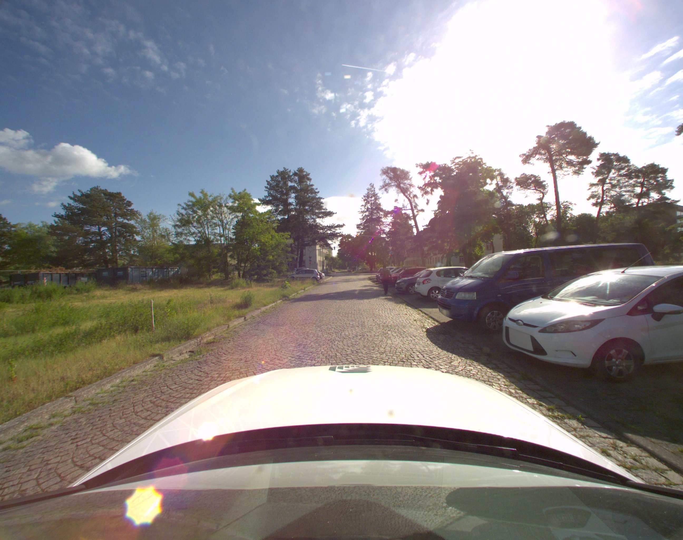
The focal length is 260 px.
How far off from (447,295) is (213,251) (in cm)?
2982

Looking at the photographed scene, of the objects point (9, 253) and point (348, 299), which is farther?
point (9, 253)

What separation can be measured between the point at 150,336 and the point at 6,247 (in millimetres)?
85000

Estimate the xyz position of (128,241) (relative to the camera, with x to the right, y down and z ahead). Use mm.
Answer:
(-46230, -5535, 54149)

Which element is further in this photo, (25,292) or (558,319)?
(25,292)

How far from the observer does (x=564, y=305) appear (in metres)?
4.06

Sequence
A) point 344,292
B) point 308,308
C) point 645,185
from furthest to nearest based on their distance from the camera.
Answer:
1. point 645,185
2. point 344,292
3. point 308,308

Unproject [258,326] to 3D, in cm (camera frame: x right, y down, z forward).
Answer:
(-244, 161, 715)

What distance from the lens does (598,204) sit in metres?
49.0

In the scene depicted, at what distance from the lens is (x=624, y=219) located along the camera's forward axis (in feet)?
152

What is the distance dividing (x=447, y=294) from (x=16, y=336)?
34.4 feet

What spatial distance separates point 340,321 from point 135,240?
2563 inches

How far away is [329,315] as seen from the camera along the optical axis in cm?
828

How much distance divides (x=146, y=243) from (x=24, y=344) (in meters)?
55.3

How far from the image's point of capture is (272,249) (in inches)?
1095

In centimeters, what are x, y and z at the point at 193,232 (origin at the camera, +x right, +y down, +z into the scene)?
(-1541, -359, 2583)

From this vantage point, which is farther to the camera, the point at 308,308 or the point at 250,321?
the point at 308,308

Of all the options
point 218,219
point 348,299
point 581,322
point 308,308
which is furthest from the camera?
point 218,219

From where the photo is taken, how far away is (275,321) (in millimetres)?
7711

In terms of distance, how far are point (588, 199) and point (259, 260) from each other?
63.5 meters

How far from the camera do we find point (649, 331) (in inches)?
136

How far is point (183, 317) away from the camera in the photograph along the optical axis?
6.81 m

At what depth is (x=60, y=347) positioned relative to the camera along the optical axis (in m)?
4.69
